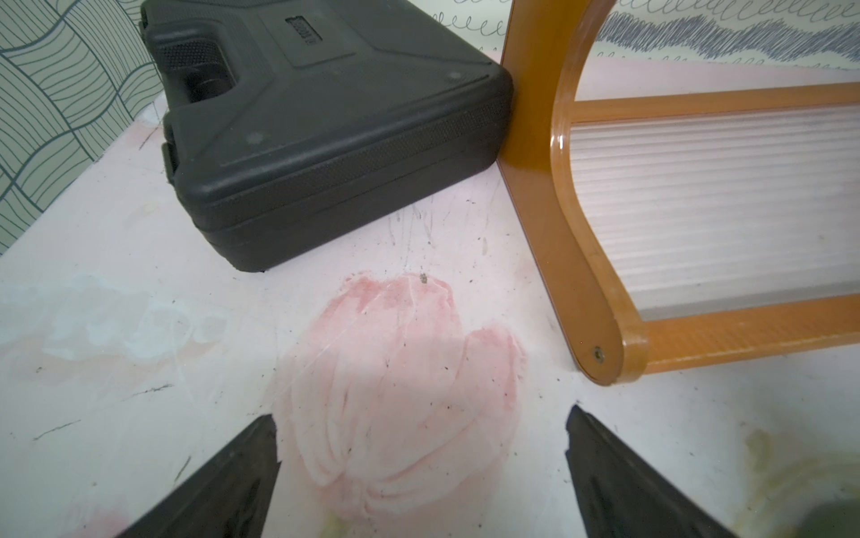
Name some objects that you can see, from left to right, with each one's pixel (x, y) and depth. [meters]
- black plastic tool case: [291, 127], 0.144 m
- wooden rack: [548, 44], 0.145 m

